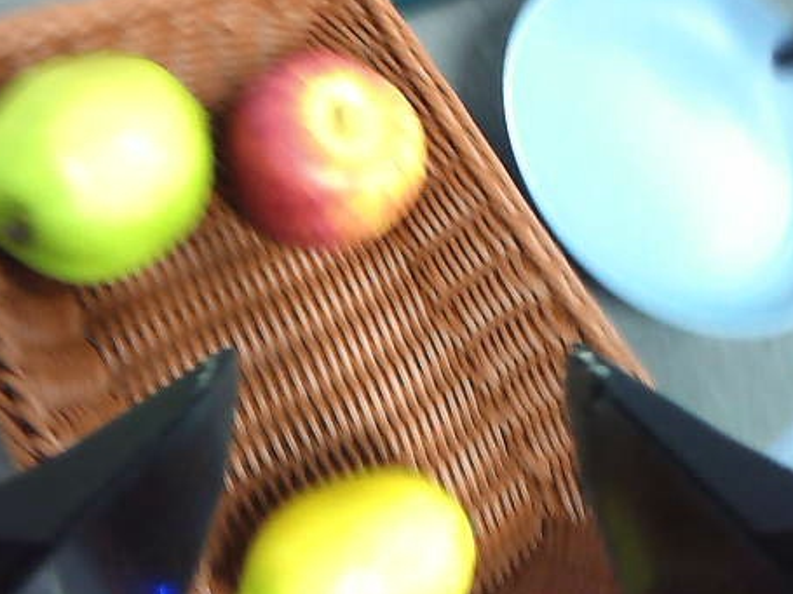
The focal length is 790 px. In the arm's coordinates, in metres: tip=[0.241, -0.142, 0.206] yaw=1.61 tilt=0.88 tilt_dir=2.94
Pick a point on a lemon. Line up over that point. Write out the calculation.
Lemon: pixel (356, 553)
Where the gripper would land: (277, 520)
Gap right in the picture ≈ 0.024 m
Gap up in the picture ≈ -0.010 m
Picture right, in the arm's axes = (cos(yaw), sin(yaw)) = (cos(1.61), sin(1.61)) = (-0.039, 0.999)
Picture up, in the arm's axes = (-sin(yaw), cos(yaw)) = (-0.999, -0.039)
Move = gap right × picture right + gap up × picture up = 0.024 × (-0.039, 0.999) + (-0.010) × (-0.999, -0.039) = (0.009, 0.024) m
New position = tip + move = (0.241, -0.142) + (0.009, 0.024) = (0.250, -0.118) m
Length of the move = √(0.009² + 0.024²) = 0.026 m
Lined up before moving (within 0.02 m)? 0.026 ≥ 0.02, so no
